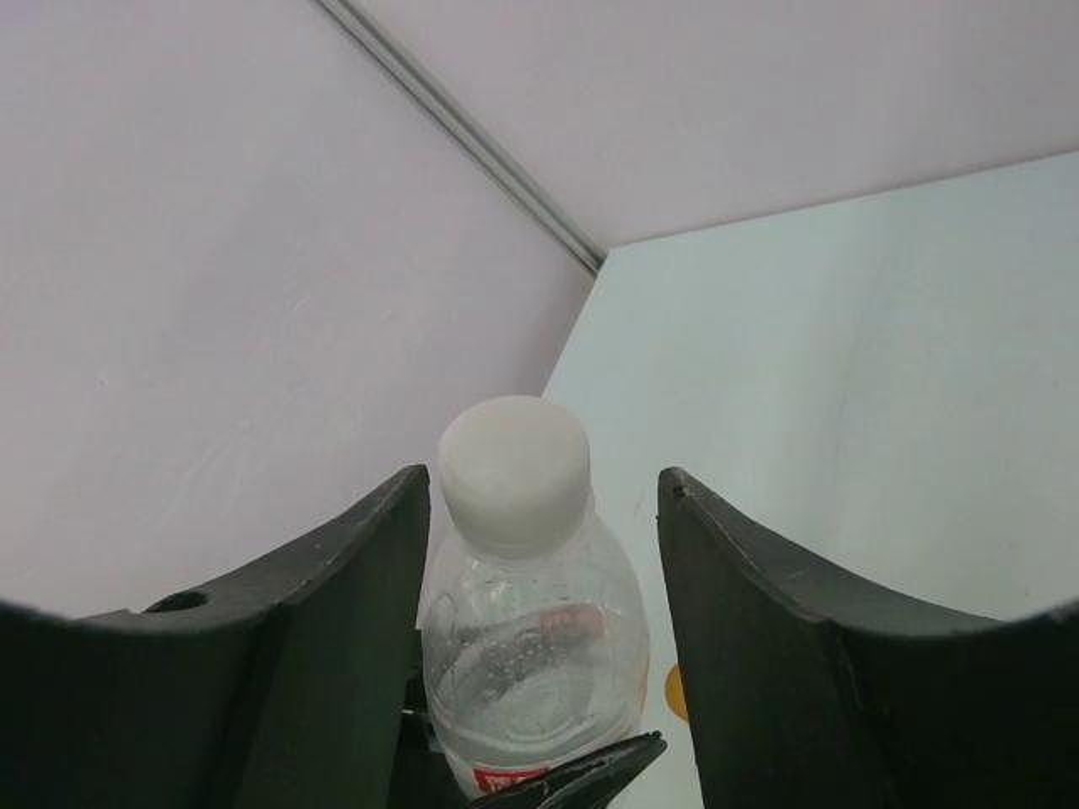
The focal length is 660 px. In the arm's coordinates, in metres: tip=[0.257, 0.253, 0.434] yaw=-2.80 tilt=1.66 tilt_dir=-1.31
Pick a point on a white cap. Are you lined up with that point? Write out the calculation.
White cap: at (515, 467)
Going straight down, the gripper lands at: (541, 482)
Offset right in the image ~ -0.002 m
Offset up in the image ~ 0.001 m
Image right, in the arm's axes = (cos(yaw), sin(yaw)) = (cos(-2.80), sin(-2.80)) = (-0.942, -0.335)
Image up, in the arm's axes = (-sin(yaw), cos(yaw)) = (0.335, -0.942)
Move = offset right * image right + offset up * image up = -0.002 * (-0.942, -0.335) + 0.001 * (0.335, -0.942) = (0.002, 0.000) m
Target = tip + move = (0.257, 0.253) + (0.002, 0.000) = (0.259, 0.253) m
Distance to move = sqrt(0.002**2 + 0.000**2) = 0.002 m
Lined up (within 0.02 m)? 0.002 < 0.02, so yes
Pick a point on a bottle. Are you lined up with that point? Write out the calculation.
Bottle: at (533, 624)
Going straight down, the gripper lands at: (541, 482)
Offset right in the image ~ -0.039 m
Offset up in the image ~ -0.005 m
Image right, in the arm's axes = (cos(yaw), sin(yaw)) = (cos(-2.80), sin(-2.80)) = (-0.942, -0.335)
Image up, in the arm's axes = (-sin(yaw), cos(yaw)) = (0.335, -0.942)
Move = offset right * image right + offset up * image up = -0.039 * (-0.942, -0.335) + (-0.005) * (0.335, -0.942) = (0.035, 0.018) m
Target = tip + move = (0.257, 0.253) + (0.035, 0.018) = (0.292, 0.271) m
Distance to move = sqrt(0.035**2 + 0.018**2) = 0.039 m
Lined up (within 0.02 m)? 0.039 >= 0.02, so no
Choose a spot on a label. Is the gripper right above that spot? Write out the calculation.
Label: at (493, 779)
Going straight down, the gripper lands at: (541, 482)
Offset right in the image ~ -0.086 m
Offset up in the image ~ -0.029 m
Image right, in the arm's axes = (cos(yaw), sin(yaw)) = (cos(-2.80), sin(-2.80)) = (-0.942, -0.335)
Image up, in the arm's axes = (-sin(yaw), cos(yaw)) = (0.335, -0.942)
Move = offset right * image right + offset up * image up = -0.086 * (-0.942, -0.335) + (-0.029) * (0.335, -0.942) = (0.071, 0.056) m
Target = tip + move = (0.257, 0.253) + (0.071, 0.056) = (0.328, 0.309) m
Distance to move = sqrt(0.071**2 + 0.056**2) = 0.090 m
Lined up (within 0.02 m)? 0.090 >= 0.02, so no
